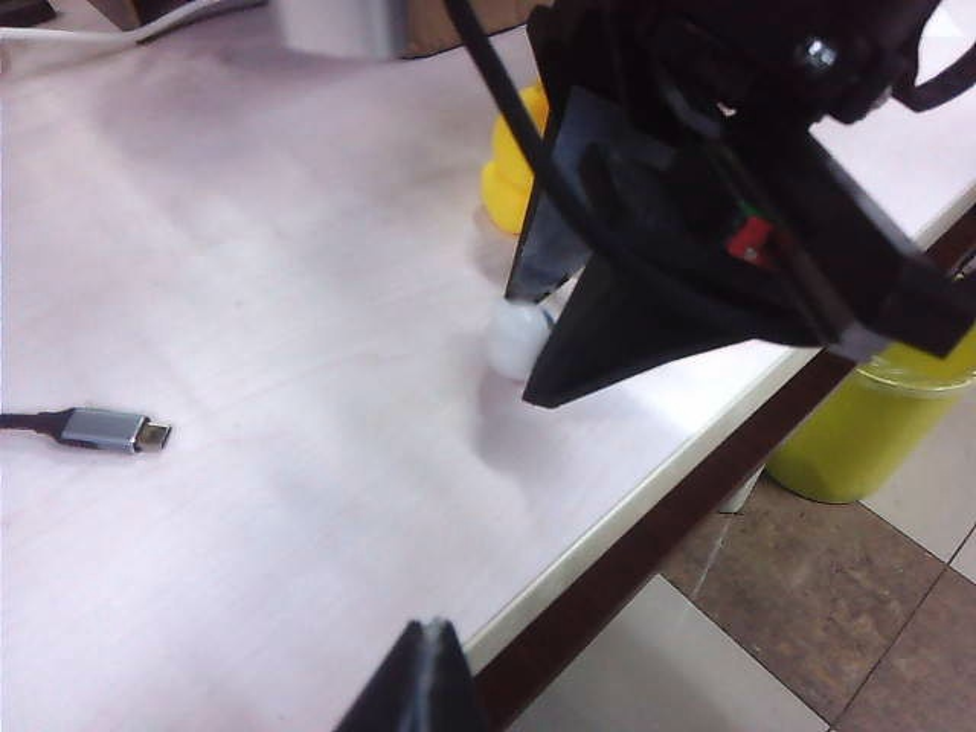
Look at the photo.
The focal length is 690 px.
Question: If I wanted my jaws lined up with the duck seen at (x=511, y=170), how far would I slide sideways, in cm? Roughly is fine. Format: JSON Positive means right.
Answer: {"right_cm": 1}

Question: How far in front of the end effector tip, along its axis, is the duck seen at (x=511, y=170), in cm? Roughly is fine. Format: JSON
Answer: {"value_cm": 18}

